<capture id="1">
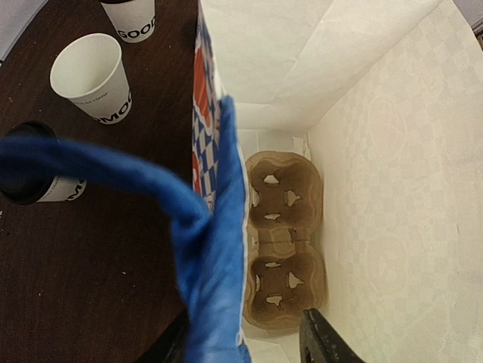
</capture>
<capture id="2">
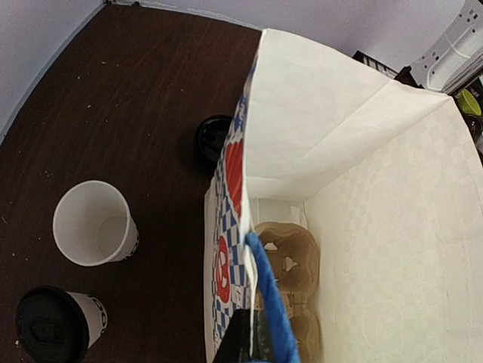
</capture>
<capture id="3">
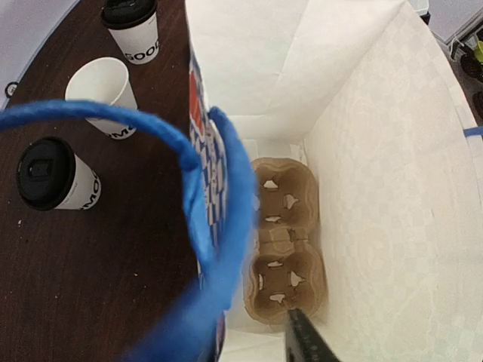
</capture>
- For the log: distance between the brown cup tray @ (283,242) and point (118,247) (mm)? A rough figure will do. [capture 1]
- 216 millimeters
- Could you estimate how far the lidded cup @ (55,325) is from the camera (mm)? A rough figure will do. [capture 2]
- 168 millimeters
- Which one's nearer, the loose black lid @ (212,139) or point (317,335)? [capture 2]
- point (317,335)
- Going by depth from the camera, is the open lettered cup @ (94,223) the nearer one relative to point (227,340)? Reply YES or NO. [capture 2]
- NO
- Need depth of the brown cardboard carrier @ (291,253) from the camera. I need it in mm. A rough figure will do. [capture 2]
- 333 millimeters
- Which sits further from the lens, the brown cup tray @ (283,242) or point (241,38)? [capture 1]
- the brown cup tray @ (283,242)
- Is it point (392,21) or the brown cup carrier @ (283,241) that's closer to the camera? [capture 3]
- point (392,21)
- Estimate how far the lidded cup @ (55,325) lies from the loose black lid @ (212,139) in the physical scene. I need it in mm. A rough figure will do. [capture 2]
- 314 millimeters
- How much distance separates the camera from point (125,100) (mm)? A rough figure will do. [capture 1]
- 289 millimeters
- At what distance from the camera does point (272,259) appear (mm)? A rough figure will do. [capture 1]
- 322 millimeters
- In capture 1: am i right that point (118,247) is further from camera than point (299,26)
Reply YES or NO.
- YES
